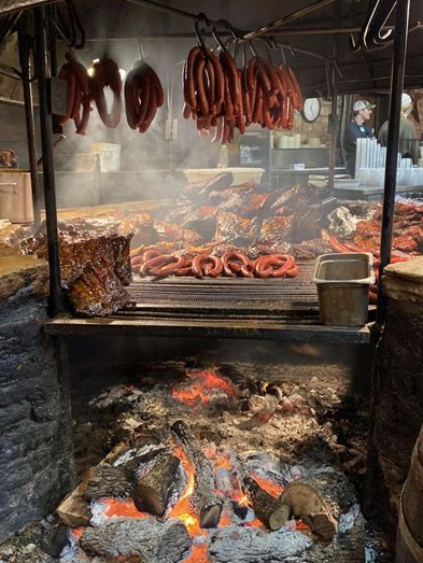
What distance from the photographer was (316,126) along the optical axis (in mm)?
20339

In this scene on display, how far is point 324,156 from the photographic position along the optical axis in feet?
53.6

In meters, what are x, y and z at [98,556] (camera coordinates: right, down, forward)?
(-0.69, 1.68, 3.12)

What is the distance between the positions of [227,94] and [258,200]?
1597 mm

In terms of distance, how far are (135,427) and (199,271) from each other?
4.72 ft

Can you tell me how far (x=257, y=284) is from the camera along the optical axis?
410cm

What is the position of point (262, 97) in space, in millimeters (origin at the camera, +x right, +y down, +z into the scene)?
(544, -1978, 5285)

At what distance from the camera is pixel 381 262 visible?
3.11 metres

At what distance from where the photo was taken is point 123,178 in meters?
7.83

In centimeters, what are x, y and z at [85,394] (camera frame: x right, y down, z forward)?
(-124, 111, 499)

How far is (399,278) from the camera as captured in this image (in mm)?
2814

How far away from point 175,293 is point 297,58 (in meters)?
5.42

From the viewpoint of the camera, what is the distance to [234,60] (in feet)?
16.3

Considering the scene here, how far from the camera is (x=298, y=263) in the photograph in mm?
4800

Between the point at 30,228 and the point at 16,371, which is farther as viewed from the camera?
the point at 30,228

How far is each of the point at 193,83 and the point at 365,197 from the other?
16.3ft

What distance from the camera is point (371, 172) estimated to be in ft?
32.1

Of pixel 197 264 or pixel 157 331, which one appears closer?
pixel 157 331

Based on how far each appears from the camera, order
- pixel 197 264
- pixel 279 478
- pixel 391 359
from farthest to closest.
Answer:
pixel 197 264
pixel 279 478
pixel 391 359

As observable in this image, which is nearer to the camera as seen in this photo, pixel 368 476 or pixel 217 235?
pixel 368 476

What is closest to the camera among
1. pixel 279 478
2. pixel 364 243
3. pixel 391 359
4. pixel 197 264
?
pixel 391 359

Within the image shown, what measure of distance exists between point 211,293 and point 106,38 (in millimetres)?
3461

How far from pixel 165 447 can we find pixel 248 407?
958 mm
